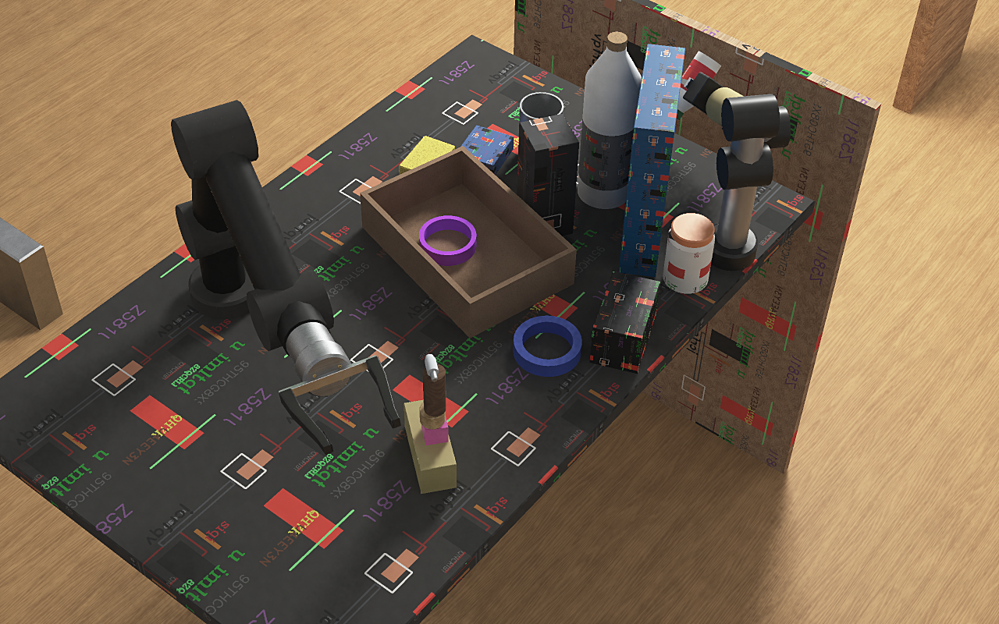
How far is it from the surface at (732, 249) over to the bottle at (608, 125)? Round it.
Roughly 0.3m in a straight line.

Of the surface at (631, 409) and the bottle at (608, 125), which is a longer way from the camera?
The surface at (631, 409) is deeper.

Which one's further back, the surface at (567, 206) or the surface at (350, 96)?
The more distant is the surface at (350, 96).

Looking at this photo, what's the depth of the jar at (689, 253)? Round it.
Estimated at 2.2m.

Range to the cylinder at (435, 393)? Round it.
It's 1.9m away.

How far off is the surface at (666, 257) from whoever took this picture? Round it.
Close to 2.3m.

